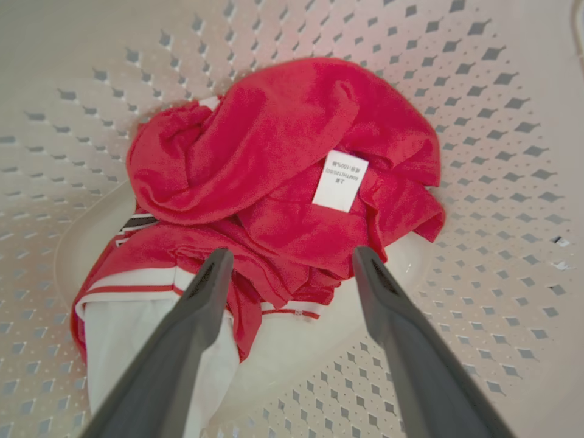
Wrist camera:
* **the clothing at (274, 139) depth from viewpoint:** 159 mm
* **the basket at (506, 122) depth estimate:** 143 mm
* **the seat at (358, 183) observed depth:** seat not visible
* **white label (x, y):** (339, 180)
